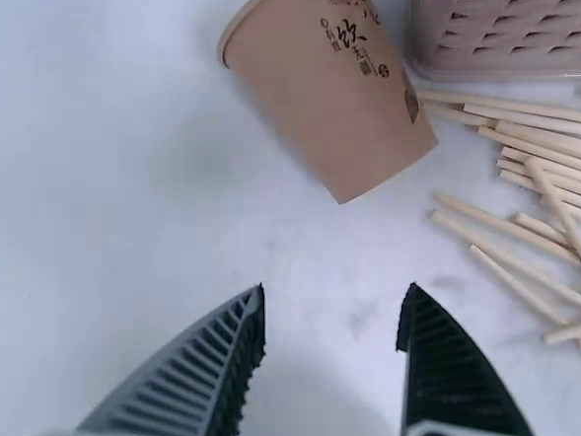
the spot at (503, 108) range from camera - 21.5 cm
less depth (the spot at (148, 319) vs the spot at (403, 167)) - The spot at (403, 167)
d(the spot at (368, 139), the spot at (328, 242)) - 7.1 cm
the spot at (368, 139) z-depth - 17.7 cm
